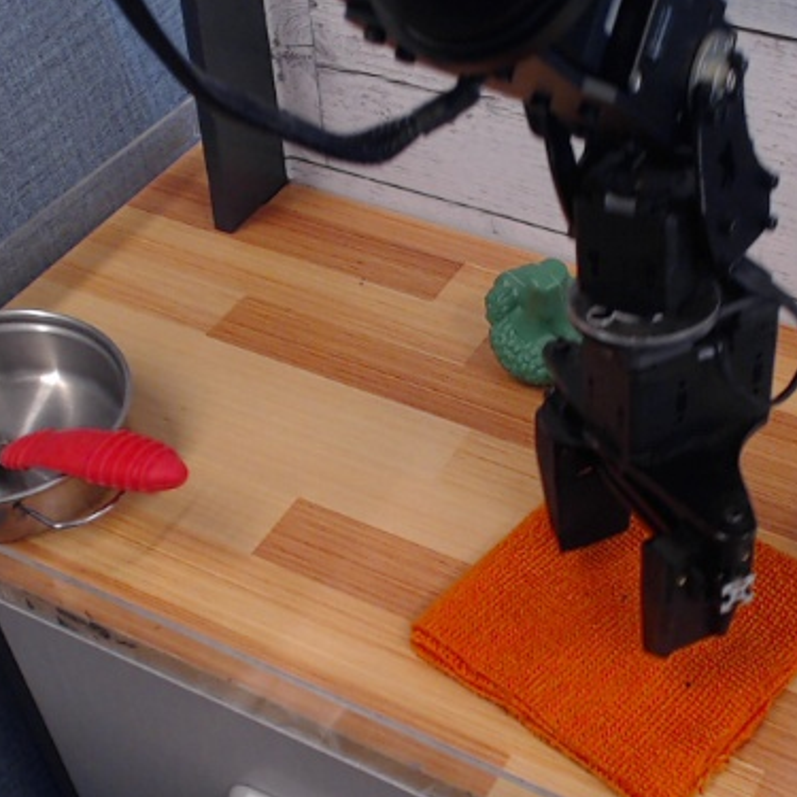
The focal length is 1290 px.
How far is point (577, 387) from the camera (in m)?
0.387
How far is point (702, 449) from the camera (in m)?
0.359
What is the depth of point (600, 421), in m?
0.367
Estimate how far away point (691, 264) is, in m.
0.328
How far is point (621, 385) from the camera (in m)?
0.345
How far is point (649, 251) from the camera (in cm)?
31.8
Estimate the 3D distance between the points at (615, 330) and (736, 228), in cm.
3.9
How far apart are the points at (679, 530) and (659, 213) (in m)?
0.095
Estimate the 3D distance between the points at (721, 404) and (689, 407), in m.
0.011
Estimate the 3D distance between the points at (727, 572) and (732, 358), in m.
0.058
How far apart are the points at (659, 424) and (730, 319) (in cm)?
3.4
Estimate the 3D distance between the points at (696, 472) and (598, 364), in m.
0.040
